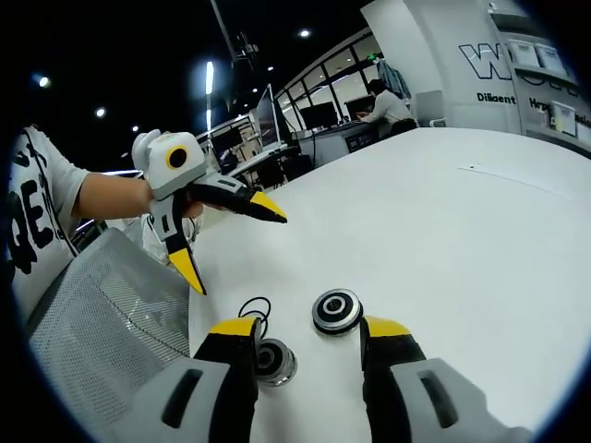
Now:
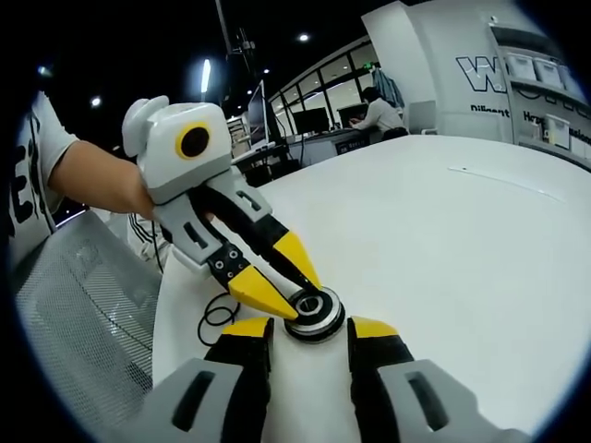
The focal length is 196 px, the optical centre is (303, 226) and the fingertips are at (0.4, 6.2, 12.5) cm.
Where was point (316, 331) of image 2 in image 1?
[341, 326]
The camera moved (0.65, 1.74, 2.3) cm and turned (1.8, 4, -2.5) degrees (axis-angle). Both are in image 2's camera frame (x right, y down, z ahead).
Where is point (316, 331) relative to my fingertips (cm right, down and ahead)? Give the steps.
Same point in image 1: (341, 326)
Lens distortion: too large to triangulate
Depth by eye ≈ 11.2 cm
Right of the camera ≈ 0.8 cm
Down from the camera ≈ 6.7 cm
From the fingertips = (right, down, depth) - fingertips = (0.8, 6.7, 11.2) - (0.4, 6.2, 12.5) = (0.4, 0.5, -1.3) cm
Between the fingers? yes
